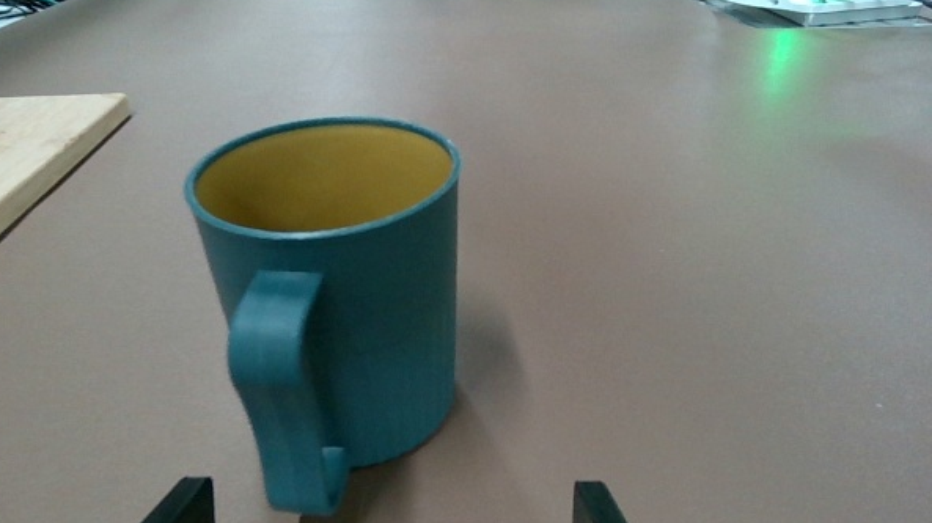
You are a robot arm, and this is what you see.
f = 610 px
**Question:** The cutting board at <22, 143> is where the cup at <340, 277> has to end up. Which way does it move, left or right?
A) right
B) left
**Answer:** B

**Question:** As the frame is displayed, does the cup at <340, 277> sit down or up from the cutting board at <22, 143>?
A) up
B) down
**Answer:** B

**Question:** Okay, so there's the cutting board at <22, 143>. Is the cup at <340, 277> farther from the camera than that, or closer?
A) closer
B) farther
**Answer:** A

